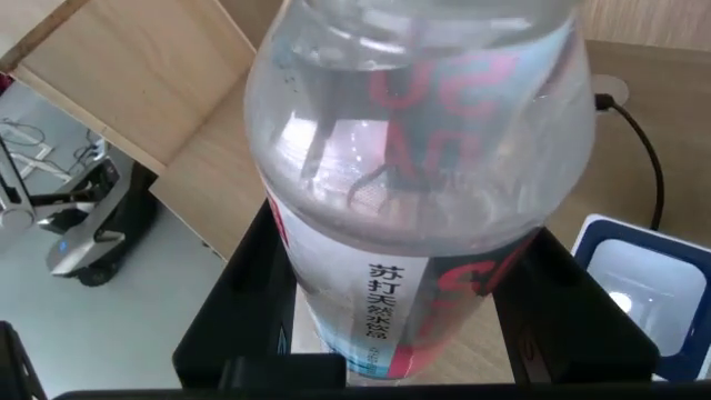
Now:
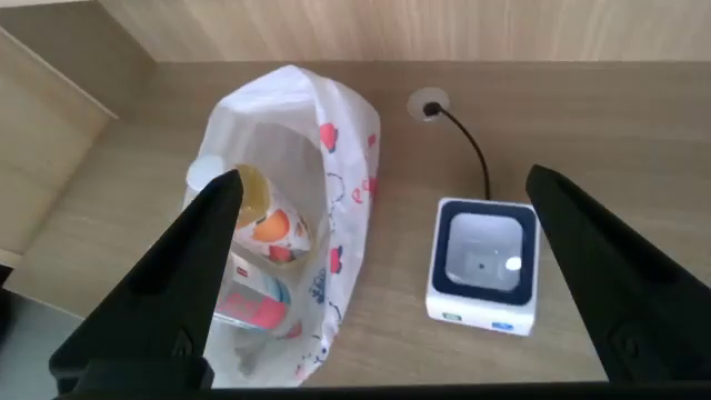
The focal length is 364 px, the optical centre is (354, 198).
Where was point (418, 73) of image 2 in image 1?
[595, 57]
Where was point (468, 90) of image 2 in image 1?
[662, 87]
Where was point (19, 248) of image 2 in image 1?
[164, 159]
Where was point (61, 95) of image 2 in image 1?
[221, 29]
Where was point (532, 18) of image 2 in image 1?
out of view
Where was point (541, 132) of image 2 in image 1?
out of view
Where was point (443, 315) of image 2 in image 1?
hidden
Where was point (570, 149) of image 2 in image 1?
out of view
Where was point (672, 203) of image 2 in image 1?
out of view
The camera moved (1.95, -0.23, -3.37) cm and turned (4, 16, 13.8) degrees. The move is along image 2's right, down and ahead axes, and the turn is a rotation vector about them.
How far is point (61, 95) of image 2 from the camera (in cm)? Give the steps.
Same point in image 1: (221, 29)
Lens distortion: small
With the camera's turn undone = (221, 29) rotated by (-4, -16, -13.8) degrees = (54, 87)
Parallax in y = 87 − 95 = -8 px, too small to triangulate
Depth ≈ 61.0 cm
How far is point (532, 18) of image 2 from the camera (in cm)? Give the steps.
Same point in image 1: out of view, so can't triangulate
Depth ≈ 43.9 cm
